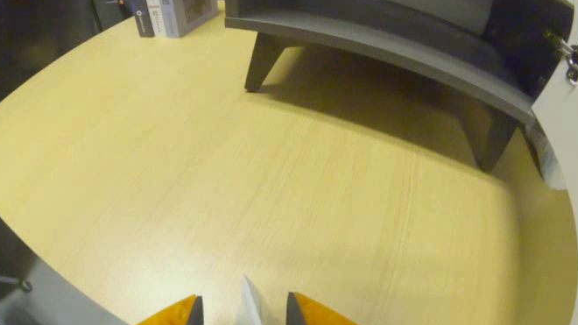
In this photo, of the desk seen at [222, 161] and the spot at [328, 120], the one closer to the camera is the desk seen at [222, 161].
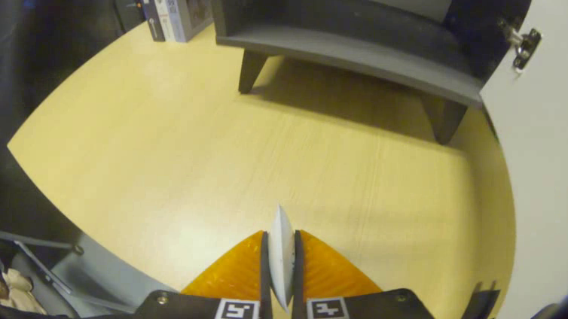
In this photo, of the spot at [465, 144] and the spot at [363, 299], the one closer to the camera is the spot at [363, 299].
